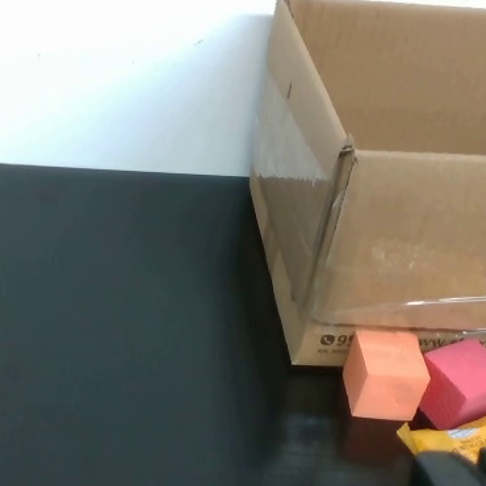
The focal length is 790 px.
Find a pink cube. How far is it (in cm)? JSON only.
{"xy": [472, 385], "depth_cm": 43.9}
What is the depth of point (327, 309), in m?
0.443
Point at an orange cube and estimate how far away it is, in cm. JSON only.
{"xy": [384, 375], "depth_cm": 43.4}
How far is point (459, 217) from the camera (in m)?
0.405
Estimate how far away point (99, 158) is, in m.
0.653
